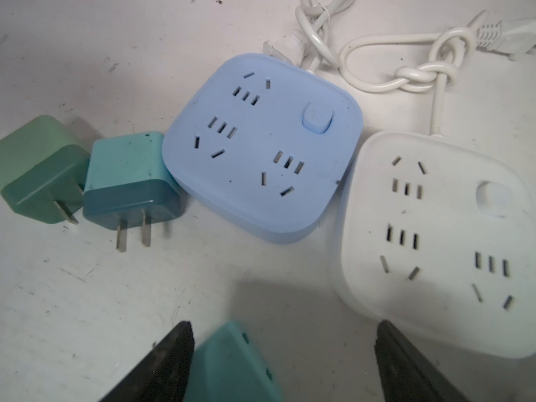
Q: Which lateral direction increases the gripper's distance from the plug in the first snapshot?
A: Right.
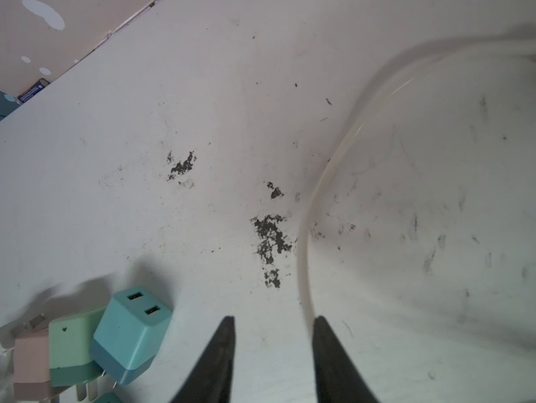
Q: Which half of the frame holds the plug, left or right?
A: Left.
